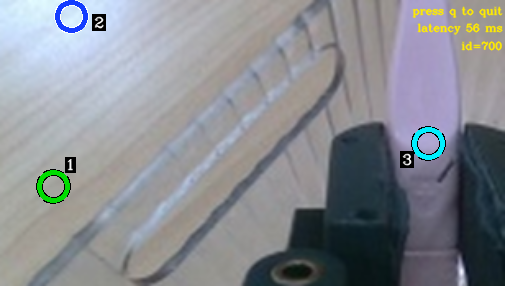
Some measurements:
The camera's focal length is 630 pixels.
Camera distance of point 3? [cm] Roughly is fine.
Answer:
10
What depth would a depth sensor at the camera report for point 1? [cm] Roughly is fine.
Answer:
24
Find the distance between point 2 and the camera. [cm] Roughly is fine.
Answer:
29
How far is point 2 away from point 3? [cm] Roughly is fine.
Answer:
22
